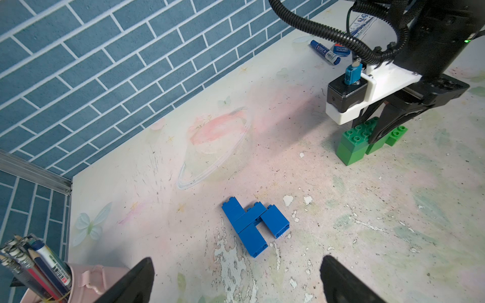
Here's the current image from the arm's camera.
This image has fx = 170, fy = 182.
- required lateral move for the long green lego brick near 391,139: right
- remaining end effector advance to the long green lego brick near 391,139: 0.230 m
